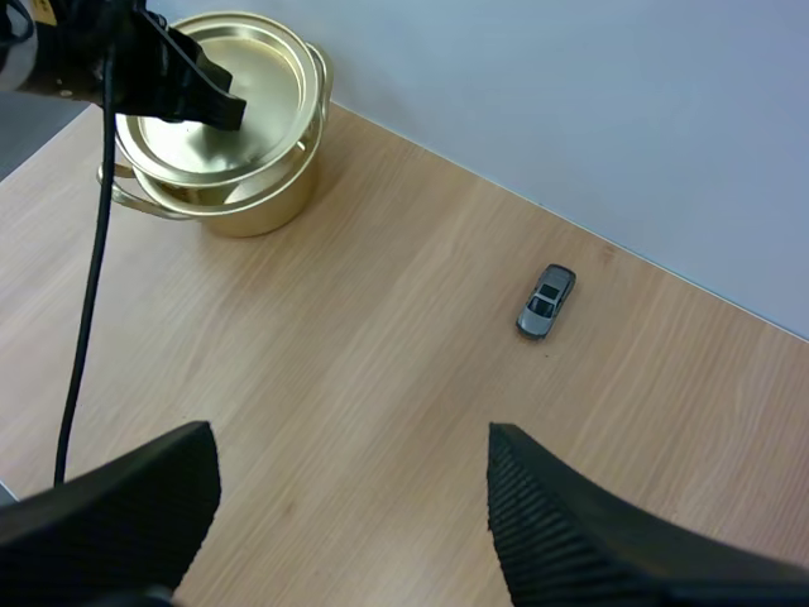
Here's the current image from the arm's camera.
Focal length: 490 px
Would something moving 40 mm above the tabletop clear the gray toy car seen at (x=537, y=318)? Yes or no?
Yes
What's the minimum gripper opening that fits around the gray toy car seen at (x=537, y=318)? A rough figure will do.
Approx. 23 mm
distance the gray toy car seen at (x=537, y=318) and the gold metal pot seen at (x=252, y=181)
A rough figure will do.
Approx. 249 mm
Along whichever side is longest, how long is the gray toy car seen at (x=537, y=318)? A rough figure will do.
Approx. 65 mm
